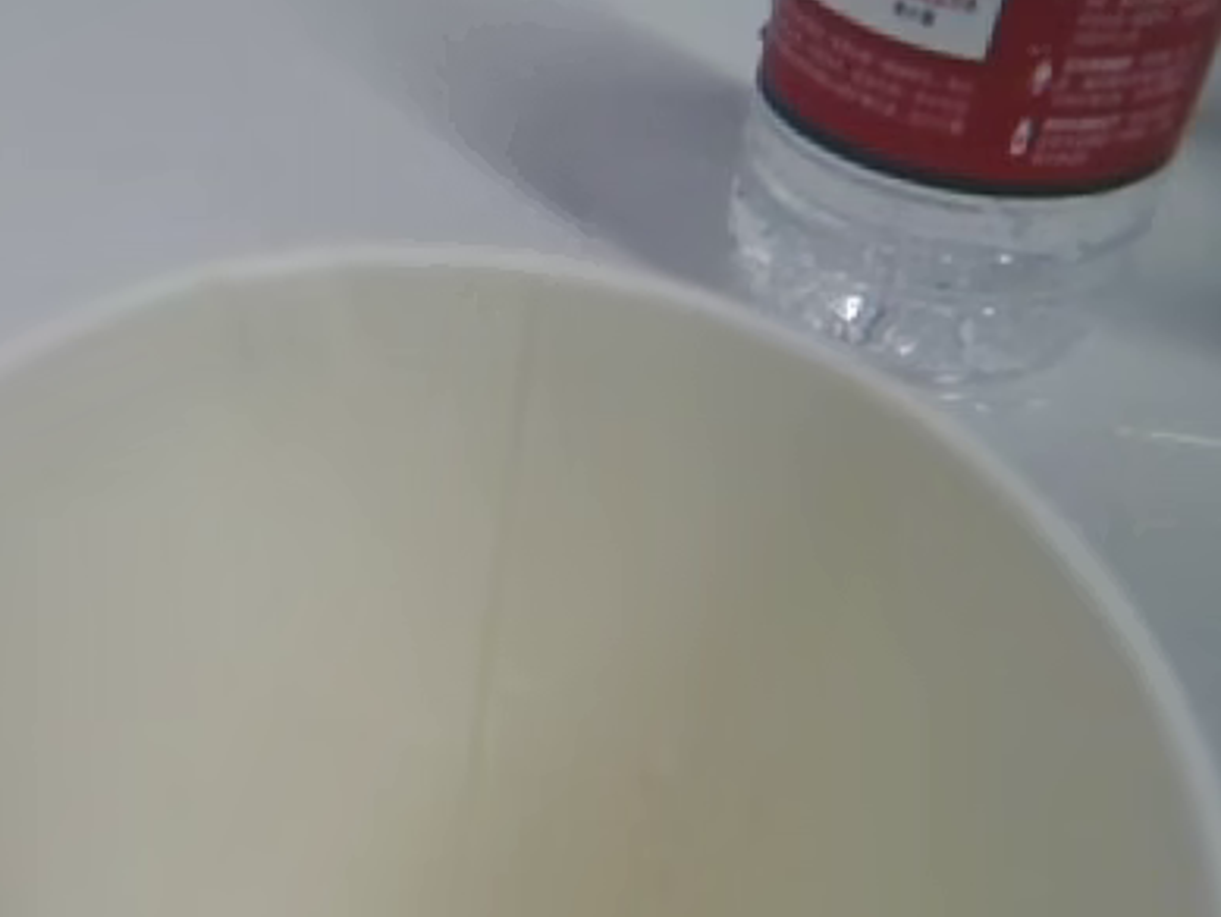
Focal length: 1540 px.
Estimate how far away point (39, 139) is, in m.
0.289
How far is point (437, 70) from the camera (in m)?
0.320
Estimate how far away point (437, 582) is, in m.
0.121
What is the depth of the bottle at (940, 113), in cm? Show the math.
Actual size ≈ 5.9 cm
Endpoints: (759, 72), (1166, 165)
Apparent size = √((1166 - 759)² + (165 - 72)²) = 417 px
Depth = focal length · actual size / apparent size = 1540 · 5.9 / 417 = 21.8 cm
